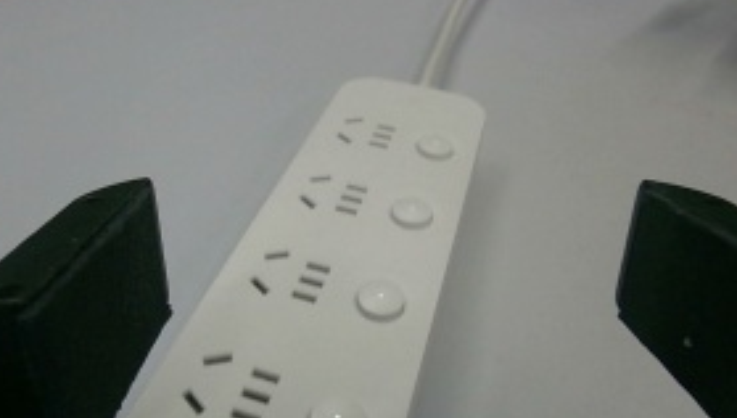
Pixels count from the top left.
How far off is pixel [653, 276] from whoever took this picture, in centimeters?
approximately 9.4cm

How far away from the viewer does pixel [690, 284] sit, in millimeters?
approximately 86mm

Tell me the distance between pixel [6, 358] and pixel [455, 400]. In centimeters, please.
approximately 14.1cm

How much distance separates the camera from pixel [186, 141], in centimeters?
approximately 27.8cm

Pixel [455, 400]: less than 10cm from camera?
no

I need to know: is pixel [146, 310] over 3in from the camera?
yes

